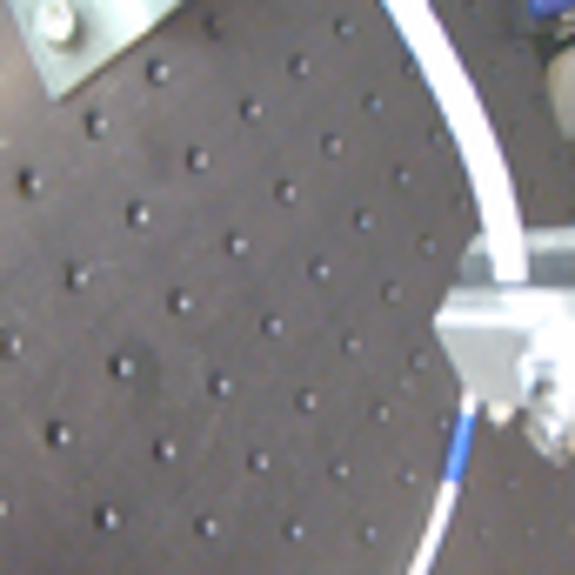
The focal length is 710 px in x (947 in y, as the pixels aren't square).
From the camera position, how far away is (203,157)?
0.781ft

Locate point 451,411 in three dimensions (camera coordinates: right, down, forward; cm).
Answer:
(7.0, 4.0, 29.7)

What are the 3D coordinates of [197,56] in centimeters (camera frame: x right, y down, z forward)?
(-3.1, -5.8, 23.5)

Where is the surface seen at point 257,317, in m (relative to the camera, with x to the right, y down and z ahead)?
(-0.010, 0.008, 0.246)

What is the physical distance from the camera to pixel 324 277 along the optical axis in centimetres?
26.3

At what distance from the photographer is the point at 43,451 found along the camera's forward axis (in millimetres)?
204

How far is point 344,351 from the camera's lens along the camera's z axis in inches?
10.56

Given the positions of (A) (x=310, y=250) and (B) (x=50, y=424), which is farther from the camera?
(A) (x=310, y=250)

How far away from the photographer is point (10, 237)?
7.88 inches

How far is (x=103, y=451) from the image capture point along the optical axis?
0.214 m

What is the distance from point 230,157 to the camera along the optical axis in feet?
0.792

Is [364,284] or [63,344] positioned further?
[364,284]

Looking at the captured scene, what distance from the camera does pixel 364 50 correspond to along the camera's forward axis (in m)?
0.274

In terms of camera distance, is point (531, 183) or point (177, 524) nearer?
point (177, 524)

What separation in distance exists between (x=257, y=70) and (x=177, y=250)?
0.057 metres

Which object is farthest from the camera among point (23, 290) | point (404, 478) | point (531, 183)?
point (531, 183)

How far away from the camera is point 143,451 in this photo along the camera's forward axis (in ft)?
0.728

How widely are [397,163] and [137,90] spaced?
11.1 centimetres

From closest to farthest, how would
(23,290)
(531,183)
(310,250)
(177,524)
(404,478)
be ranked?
1. (23,290)
2. (177,524)
3. (310,250)
4. (404,478)
5. (531,183)

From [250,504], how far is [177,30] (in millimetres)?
124

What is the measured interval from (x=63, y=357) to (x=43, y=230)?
2.9 centimetres

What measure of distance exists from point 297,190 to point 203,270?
0.142 feet

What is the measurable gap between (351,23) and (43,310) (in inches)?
5.67
